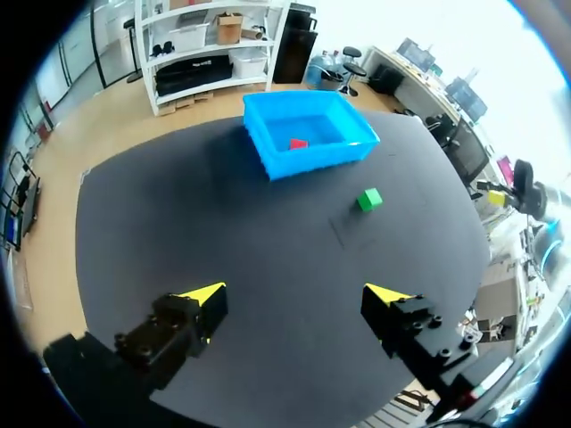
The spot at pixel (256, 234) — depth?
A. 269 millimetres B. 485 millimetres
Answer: A
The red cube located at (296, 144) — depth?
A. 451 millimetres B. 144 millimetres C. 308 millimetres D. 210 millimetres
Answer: C
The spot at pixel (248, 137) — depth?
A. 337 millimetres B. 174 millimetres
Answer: A
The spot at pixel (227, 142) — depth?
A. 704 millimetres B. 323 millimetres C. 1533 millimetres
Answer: B
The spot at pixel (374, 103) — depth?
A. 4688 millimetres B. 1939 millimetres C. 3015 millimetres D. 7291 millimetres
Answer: B
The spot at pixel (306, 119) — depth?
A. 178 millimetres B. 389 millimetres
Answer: B
